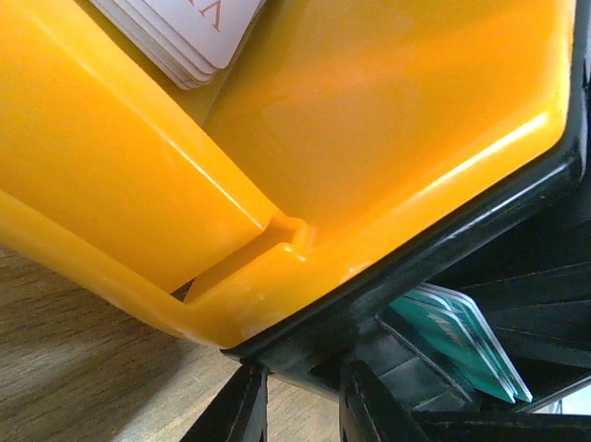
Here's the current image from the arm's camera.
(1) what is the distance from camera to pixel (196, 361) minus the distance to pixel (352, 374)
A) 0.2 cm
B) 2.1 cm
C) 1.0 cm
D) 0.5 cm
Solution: B
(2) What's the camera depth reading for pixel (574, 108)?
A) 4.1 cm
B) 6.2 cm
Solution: B
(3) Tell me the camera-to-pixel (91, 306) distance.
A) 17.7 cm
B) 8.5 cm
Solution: B
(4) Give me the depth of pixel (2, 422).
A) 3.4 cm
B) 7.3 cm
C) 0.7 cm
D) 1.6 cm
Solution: B
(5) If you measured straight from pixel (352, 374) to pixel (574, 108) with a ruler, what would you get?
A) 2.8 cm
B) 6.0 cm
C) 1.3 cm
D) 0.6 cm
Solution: B
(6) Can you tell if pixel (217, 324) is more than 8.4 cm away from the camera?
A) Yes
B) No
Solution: B
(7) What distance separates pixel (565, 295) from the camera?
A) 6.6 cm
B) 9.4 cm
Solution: B
